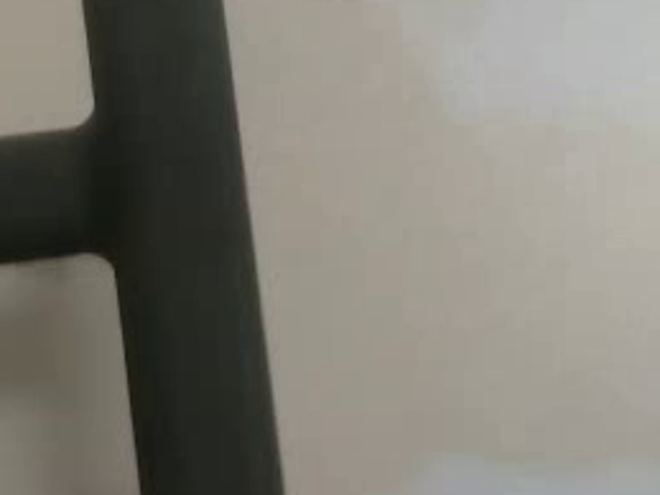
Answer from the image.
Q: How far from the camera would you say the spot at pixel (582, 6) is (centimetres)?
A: 23.6 cm.
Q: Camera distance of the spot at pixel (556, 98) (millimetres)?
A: 235 mm from the camera.
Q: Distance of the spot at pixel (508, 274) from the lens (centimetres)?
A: I'd estimate 23.1 cm.
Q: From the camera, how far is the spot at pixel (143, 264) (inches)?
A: The camera is 5.4 in from the spot at pixel (143, 264).
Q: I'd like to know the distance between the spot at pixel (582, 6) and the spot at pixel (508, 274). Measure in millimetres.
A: 42 mm
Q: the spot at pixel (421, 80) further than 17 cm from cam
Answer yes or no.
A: yes
